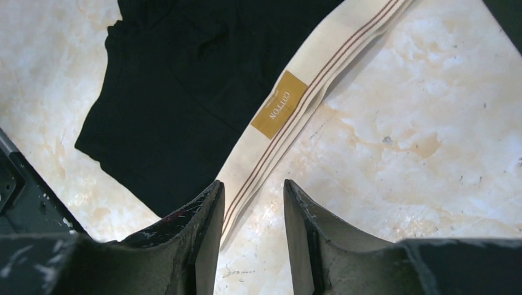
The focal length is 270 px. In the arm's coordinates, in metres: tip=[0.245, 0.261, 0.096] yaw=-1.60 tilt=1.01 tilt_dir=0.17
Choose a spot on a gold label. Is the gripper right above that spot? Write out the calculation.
Gold label: pixel (271, 119)
Spot straight below the gripper: (284, 184)
Gap right in the image: about -0.011 m
Gap up in the image: about 0.056 m
Image right, in the arm's axes = (cos(yaw), sin(yaw)) = (cos(-1.60), sin(-1.60)) = (-0.029, -1.000)
Image up, in the arm's axes = (-sin(yaw), cos(yaw)) = (1.000, -0.029)
Move = gap right * image right + gap up * image up = -0.011 * (-0.029, -1.000) + 0.056 * (1.000, -0.029) = (0.056, 0.009) m
Target = tip + move = (0.245, 0.261) + (0.056, 0.009) = (0.301, 0.270) m
Distance to move = sqrt(0.056^2 + 0.009^2) = 0.057 m
Lined up (within 0.02 m)? 0.057 >= 0.02, so no
